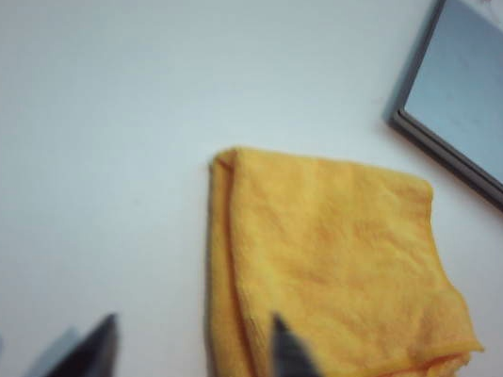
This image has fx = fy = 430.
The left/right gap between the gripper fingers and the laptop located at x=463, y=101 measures 21 centimetres right.
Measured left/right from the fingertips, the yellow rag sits 6 centimetres right.
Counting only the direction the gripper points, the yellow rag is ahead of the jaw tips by 13 centimetres.
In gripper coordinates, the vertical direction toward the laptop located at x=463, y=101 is down.
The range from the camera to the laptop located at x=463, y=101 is 38 centimetres.
